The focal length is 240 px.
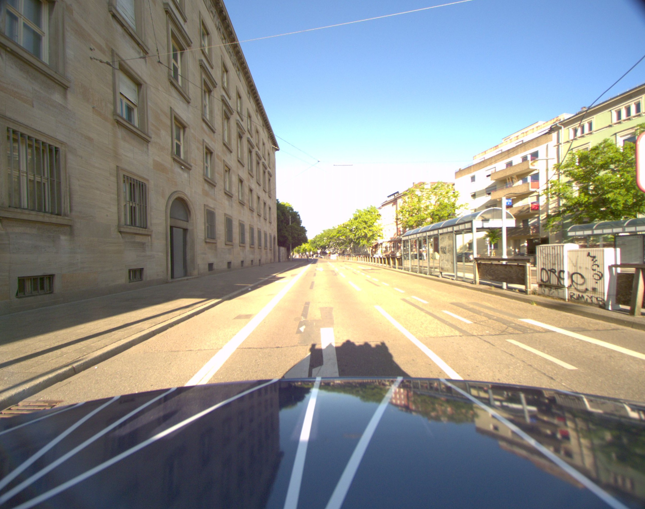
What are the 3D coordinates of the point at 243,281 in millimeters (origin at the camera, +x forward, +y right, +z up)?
(14351, -4833, -1622)

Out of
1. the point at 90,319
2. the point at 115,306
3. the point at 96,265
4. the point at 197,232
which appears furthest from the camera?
the point at 197,232

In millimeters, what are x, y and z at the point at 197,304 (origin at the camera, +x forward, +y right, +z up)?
(7826, -4149, -1659)

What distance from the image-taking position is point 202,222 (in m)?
15.1

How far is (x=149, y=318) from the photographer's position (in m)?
6.10

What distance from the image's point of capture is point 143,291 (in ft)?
32.3

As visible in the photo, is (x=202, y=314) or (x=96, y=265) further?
(x=96, y=265)

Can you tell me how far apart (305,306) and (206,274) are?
1063cm

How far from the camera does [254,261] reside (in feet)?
87.7

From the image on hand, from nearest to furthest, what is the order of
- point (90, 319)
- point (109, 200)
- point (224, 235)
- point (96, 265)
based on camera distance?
point (90, 319) → point (96, 265) → point (109, 200) → point (224, 235)

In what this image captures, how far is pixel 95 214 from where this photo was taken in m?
7.87

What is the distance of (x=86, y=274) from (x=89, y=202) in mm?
2353

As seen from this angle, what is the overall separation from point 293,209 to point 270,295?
2109 inches

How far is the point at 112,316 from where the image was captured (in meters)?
6.22

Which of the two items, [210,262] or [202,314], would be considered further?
[210,262]

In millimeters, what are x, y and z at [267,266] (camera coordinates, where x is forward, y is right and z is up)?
(29506, -6871, -1488)

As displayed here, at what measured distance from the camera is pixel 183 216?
13.4m

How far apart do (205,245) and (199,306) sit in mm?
8907

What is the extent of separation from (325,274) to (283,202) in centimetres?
4537

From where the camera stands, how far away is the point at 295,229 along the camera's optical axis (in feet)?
179

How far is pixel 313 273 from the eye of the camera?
20.4 m

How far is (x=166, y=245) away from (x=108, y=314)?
582 cm

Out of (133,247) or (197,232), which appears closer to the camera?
(133,247)
